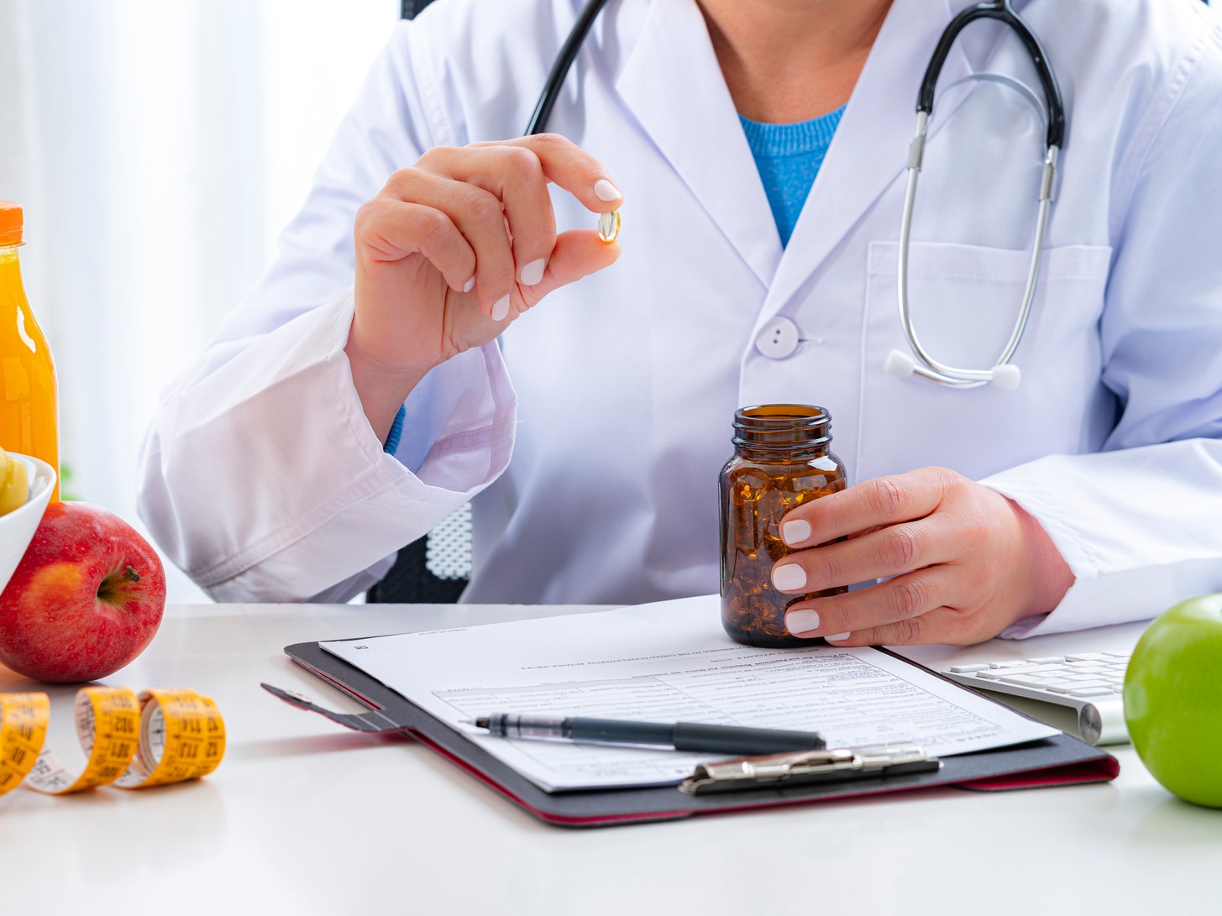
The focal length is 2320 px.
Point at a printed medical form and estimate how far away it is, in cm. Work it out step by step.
Location: (672, 686)
Opposite edges: (324, 647), (1053, 730)
Size in the image = √((1053 - 324)² + (730 - 647)²) = 734 px
Physical size ≈ 30.5 cm
Depth = focal length · physical size / size in the image = 2320 · 30.5 / 734 = 96.4 cm
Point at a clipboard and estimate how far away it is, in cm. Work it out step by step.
Location: (666, 797)
Opposite edges: (337, 719), (1111, 777)
Size in the image = √((1111 - 337)² + (777 - 719)²) = 776 px
Physical size ≈ 29.4 cm
Depth = focal length · physical size / size in the image = 2320 · 29.4 / 776 = 87.9 cm
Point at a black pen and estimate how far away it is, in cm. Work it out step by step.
Location: (650, 732)
Opposite edges: (475, 723), (824, 745)
Size in the image = √((824 - 475)² + (745 - 723)²) = 350 px
Physical size ≈ 13.3 cm
Depth = focal length · physical size / size in the image = 2320 · 13.3 / 350 = 88.2 cm
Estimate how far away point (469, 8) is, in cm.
132.2
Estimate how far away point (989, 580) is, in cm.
103.5
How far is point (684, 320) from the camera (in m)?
1.230
